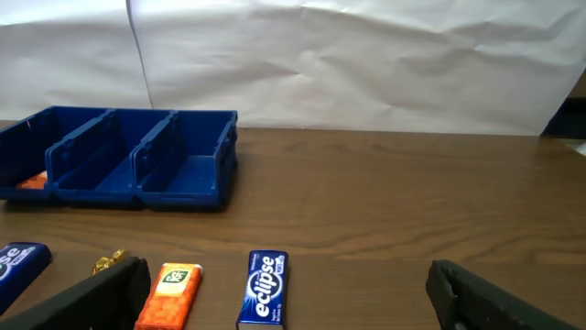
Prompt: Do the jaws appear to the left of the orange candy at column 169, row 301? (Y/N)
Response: N

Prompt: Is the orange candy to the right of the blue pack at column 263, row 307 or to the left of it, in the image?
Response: Left

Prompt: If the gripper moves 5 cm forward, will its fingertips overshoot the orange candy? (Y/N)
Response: N

